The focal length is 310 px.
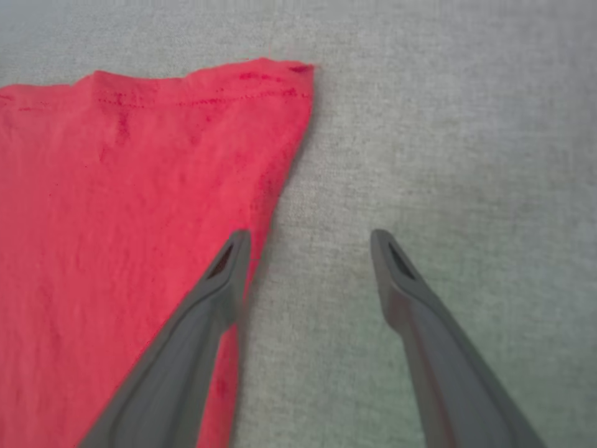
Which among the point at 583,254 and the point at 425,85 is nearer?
the point at 583,254

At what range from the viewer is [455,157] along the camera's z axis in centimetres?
12.2

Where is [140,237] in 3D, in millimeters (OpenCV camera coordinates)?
(-75, 6, 145)

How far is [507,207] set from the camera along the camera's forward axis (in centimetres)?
11.4

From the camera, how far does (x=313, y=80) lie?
5.69 inches

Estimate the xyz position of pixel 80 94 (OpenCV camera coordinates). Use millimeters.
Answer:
(-125, -74, 171)

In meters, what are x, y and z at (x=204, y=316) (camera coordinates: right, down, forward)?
(-0.023, 0.022, 0.074)

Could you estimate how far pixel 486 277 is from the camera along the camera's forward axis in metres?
0.111

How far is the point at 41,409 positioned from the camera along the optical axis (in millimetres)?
141

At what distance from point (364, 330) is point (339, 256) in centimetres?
3.0

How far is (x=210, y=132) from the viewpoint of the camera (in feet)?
0.487

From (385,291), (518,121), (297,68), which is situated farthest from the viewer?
(297,68)

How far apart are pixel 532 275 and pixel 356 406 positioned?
0.082 m

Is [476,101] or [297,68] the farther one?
[297,68]

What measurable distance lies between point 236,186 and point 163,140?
0.050 m

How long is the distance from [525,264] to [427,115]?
0.071 metres

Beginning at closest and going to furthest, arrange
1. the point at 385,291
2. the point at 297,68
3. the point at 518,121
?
the point at 385,291
the point at 518,121
the point at 297,68

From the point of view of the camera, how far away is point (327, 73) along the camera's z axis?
0.144 metres

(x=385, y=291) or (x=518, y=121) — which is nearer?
(x=385, y=291)

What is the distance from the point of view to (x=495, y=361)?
10.6cm

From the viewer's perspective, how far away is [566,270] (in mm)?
106

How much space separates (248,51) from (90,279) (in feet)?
0.457

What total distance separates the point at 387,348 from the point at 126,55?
0.211 m
